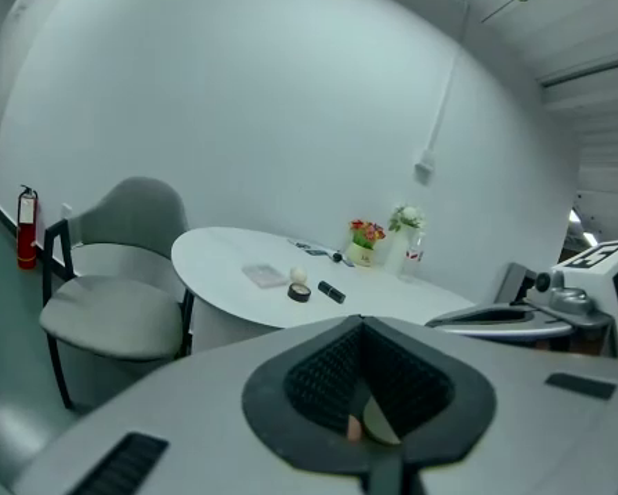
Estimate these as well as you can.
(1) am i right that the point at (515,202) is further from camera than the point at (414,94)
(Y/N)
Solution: Y
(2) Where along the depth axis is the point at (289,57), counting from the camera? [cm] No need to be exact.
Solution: 73
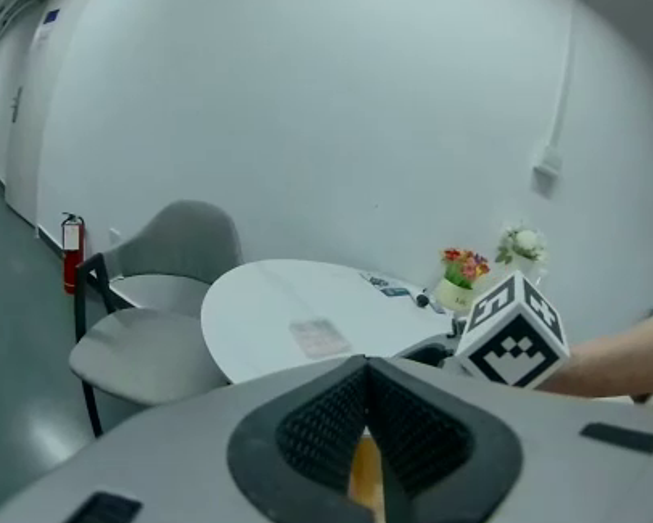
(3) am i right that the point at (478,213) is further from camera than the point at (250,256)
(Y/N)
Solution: N
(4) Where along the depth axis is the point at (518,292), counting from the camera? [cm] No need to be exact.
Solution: 15
